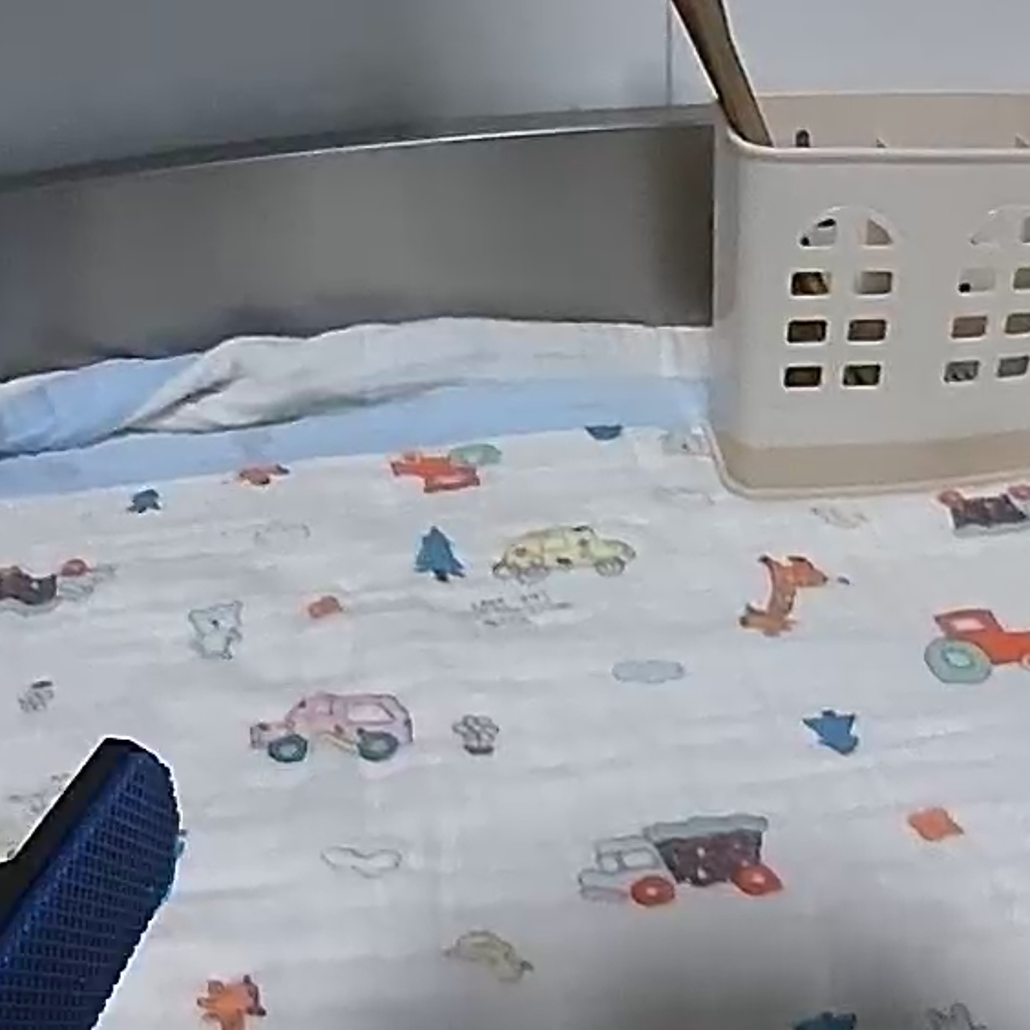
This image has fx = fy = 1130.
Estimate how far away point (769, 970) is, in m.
0.264
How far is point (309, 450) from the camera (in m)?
0.466
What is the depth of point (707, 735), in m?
0.335
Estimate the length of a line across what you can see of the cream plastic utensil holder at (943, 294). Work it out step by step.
Real size ~ 15.4 cm
Opposite edges: (955, 95), (955, 481)
Size in the image = 481 - 95 = 386 px
